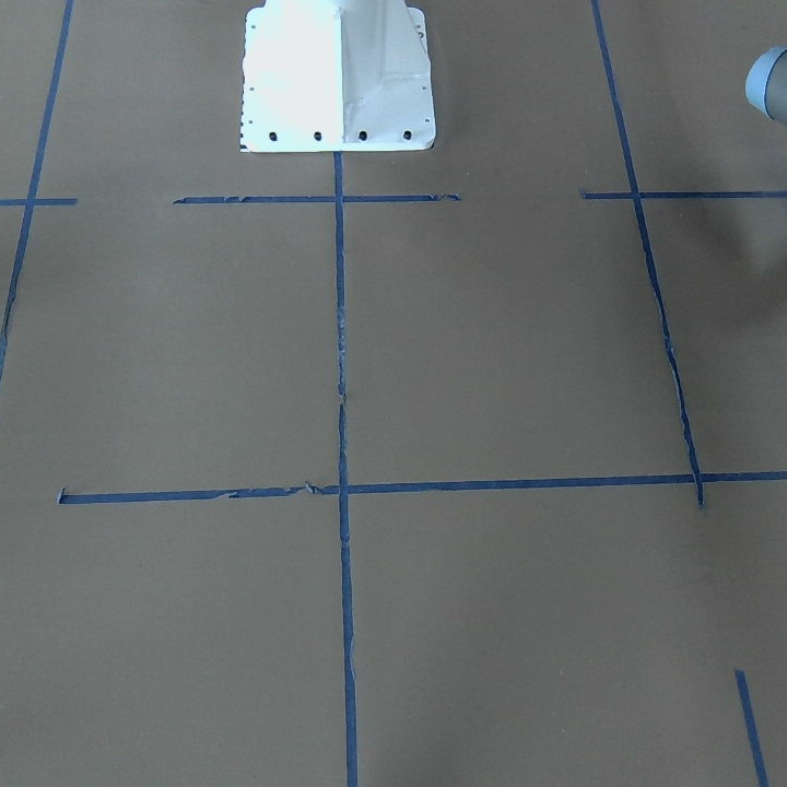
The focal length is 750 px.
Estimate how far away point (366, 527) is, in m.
0.82
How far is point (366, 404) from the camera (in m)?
0.88
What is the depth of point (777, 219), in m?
1.02
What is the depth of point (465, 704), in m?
0.75
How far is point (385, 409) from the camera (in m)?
0.88
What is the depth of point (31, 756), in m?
0.71
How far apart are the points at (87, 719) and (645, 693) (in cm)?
55.1
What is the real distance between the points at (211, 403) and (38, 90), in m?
0.55
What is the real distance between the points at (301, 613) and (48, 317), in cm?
47.1
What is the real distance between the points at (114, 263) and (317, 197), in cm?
27.2
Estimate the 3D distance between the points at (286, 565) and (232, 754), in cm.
18.6
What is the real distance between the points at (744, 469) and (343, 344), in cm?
48.9
